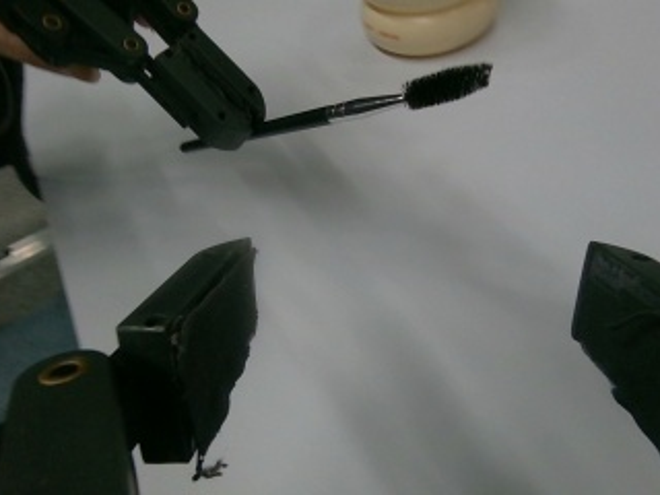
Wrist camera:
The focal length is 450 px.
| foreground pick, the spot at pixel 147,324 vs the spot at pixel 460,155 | the spot at pixel 147,324 |
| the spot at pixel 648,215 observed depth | 0.206 m |
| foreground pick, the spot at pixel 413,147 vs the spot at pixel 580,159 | the spot at pixel 580,159 |
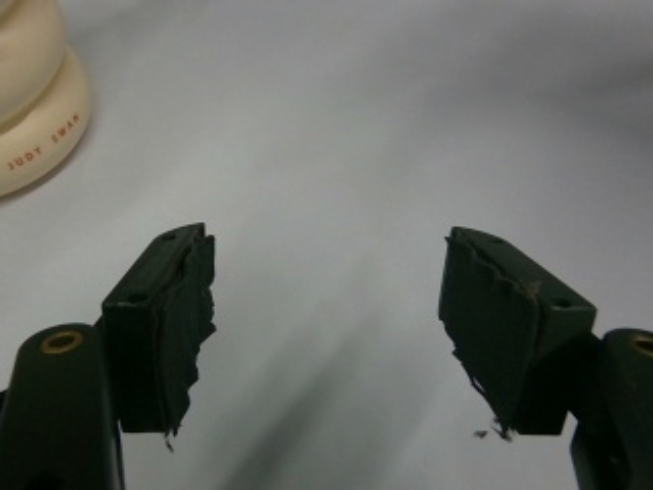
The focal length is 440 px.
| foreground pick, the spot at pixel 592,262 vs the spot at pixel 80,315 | the spot at pixel 80,315 |
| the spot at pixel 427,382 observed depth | 0.166 m |
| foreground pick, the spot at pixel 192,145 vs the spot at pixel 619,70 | the spot at pixel 192,145 |
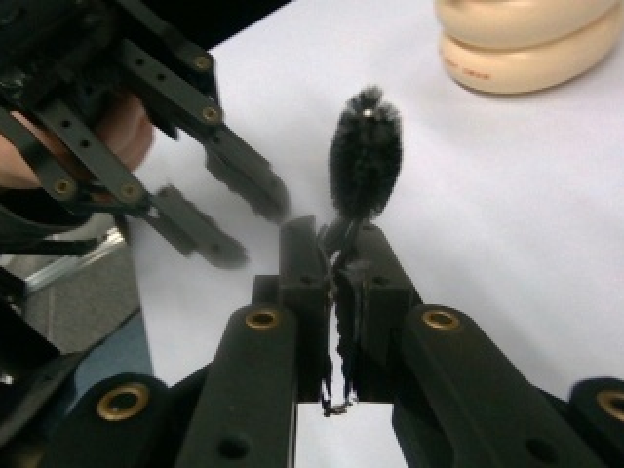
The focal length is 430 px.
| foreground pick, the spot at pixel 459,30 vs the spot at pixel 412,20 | the spot at pixel 459,30 |
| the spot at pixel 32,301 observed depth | 1.362 m |
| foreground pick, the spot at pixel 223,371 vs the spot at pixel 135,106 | the spot at pixel 223,371 |
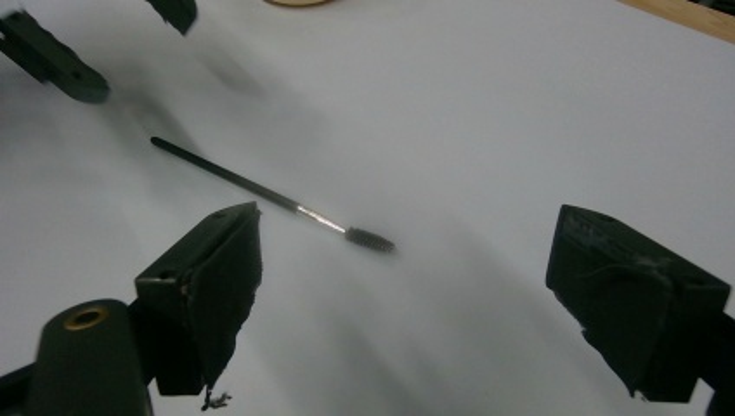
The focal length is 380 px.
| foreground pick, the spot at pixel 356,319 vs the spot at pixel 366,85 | the spot at pixel 356,319 |
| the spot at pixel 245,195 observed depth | 0.217 m |
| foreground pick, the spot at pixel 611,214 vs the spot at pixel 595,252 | the spot at pixel 595,252 |
